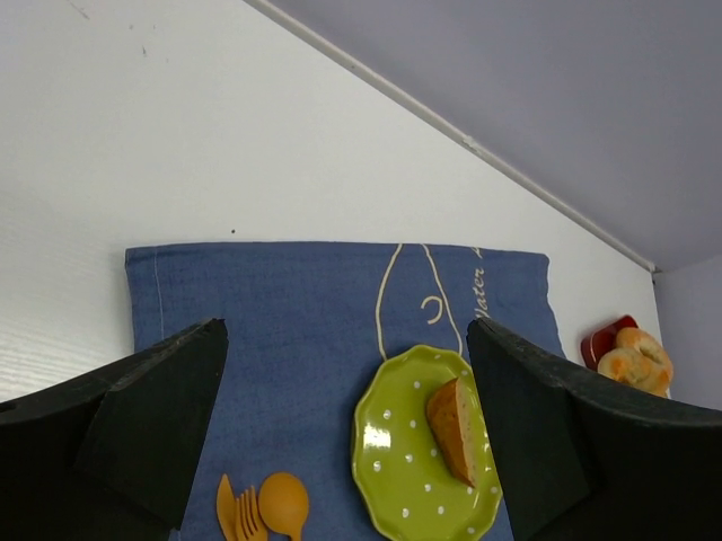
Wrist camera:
Input: How far forward is the bread at pixel <447, 406>, measured from the fingertips along where the gripper points?
Output: 8.6 centimeters
Input: Check whether the green dotted plate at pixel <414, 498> lies right of the TCP. (Y/N)
Output: Y
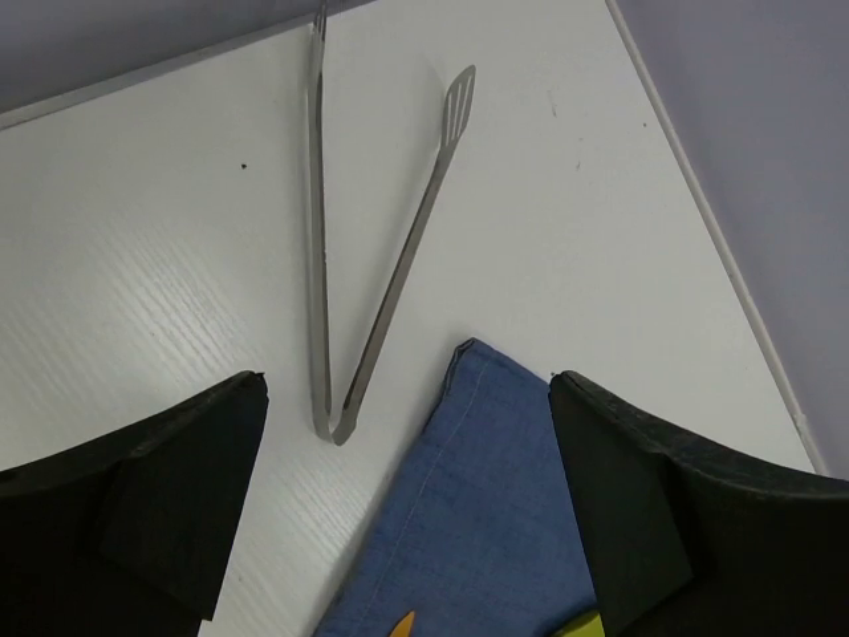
Input: How far forward is the blue fabric cloth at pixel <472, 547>, measured from the fingertips along where the gripper points?
Output: 2.4 centimeters
Input: Check whether the blue fabric cloth lies right of the TCP. (Y/N)
Output: Y
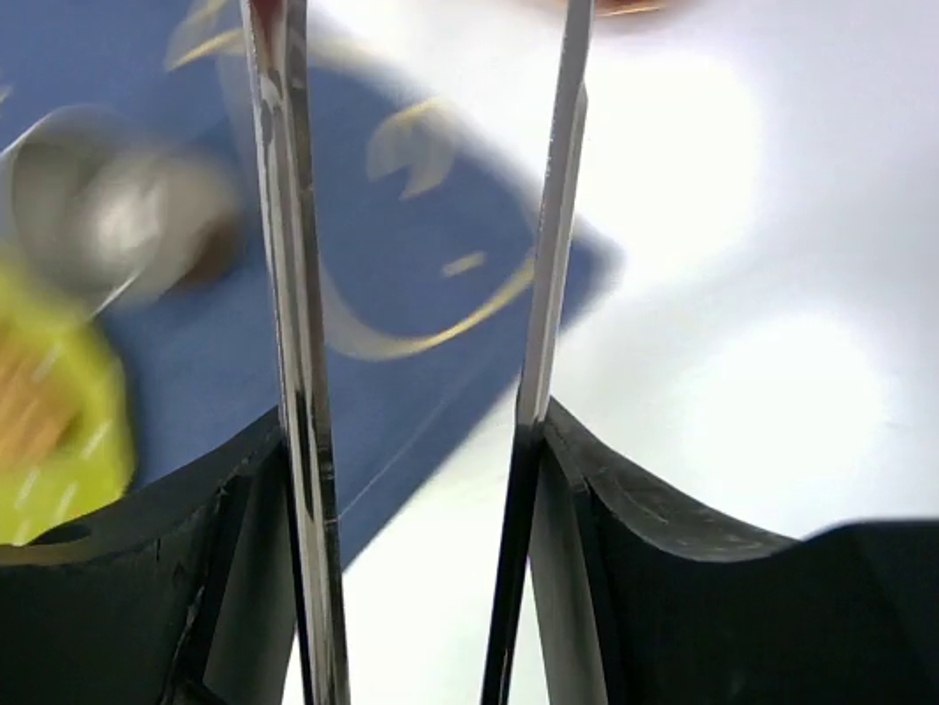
Input: How far forward is the blue cloth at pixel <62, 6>, measured from the fingertips along where the gripper points?
Output: 26.9 centimeters
Input: Check whether the blue cloth lies right of the TCP. (Y/N)
Output: N
